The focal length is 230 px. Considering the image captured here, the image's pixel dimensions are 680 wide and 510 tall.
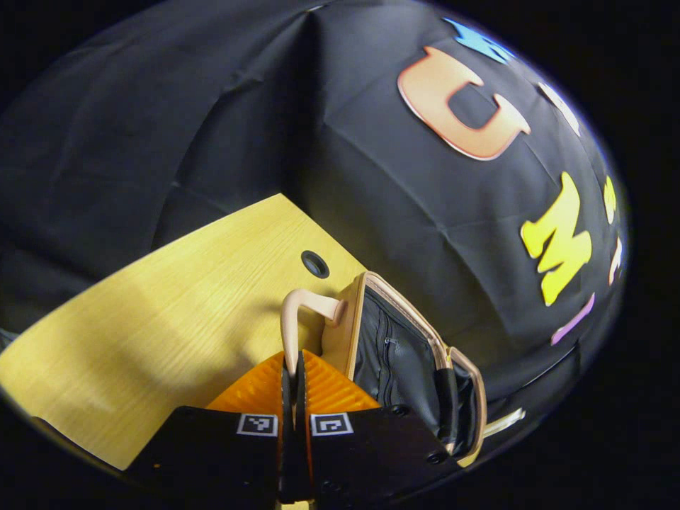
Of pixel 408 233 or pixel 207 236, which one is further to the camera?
pixel 408 233

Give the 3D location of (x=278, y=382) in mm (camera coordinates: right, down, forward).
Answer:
(-27, 73, 92)

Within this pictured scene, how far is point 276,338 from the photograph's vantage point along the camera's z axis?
172 mm

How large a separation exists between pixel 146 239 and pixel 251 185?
26.4cm

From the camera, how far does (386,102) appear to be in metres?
0.291

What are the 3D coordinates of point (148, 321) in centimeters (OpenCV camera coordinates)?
(-11.7, 4.9, 9.6)

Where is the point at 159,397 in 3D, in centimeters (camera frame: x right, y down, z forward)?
(-9.6, 9.5, 7.0)

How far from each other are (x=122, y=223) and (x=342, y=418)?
467mm

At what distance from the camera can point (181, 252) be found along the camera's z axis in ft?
0.495

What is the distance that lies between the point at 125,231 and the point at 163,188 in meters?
0.129

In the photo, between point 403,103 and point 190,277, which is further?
point 403,103

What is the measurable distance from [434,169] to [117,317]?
0.443 metres

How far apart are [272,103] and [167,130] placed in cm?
18.4

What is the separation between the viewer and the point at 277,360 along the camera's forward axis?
114mm

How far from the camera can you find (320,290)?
0.886 ft

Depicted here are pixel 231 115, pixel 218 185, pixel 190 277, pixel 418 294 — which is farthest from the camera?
pixel 418 294

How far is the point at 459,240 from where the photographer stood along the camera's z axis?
378 millimetres

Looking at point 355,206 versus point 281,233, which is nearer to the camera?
point 281,233

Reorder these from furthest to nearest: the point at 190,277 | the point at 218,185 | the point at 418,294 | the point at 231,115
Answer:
the point at 418,294 > the point at 218,185 > the point at 231,115 > the point at 190,277

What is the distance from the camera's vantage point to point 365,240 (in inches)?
15.98

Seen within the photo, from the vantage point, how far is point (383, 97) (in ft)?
0.944

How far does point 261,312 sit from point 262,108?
36.9cm

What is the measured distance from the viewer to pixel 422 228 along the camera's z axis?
1.241ft
